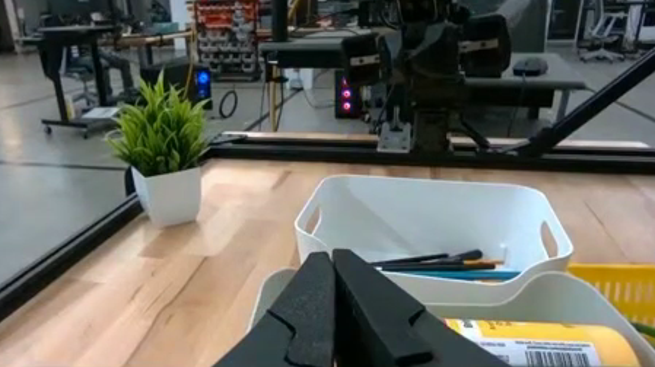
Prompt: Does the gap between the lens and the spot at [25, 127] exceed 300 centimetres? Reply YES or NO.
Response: YES

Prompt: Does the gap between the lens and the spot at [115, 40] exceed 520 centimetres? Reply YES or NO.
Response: NO

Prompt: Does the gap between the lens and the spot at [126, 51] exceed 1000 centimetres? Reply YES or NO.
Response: NO

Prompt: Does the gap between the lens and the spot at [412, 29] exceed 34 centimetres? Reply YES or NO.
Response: YES

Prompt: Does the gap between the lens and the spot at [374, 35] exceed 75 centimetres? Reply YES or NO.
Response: NO

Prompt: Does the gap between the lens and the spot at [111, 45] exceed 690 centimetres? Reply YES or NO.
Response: NO

